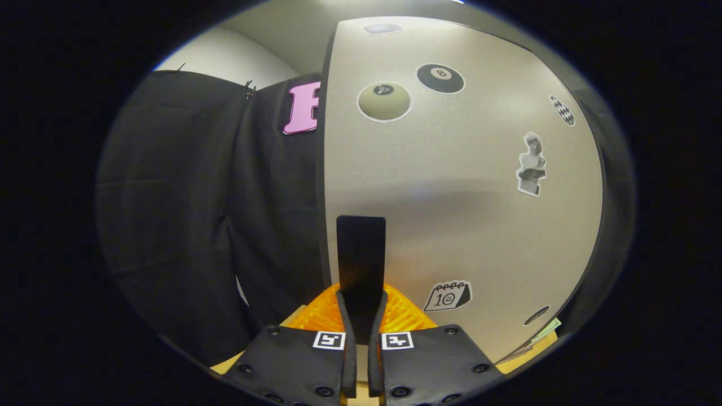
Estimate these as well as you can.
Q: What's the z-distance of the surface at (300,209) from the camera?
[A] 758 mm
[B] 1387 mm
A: A
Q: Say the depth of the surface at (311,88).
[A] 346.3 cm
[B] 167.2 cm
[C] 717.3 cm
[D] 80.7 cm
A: D
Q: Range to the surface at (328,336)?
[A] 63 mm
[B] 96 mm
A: A
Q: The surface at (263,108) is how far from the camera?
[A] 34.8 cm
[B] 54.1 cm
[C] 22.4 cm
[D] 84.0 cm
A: D
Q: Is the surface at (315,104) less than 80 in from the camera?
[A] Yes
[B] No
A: A
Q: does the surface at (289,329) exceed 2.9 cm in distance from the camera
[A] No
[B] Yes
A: B
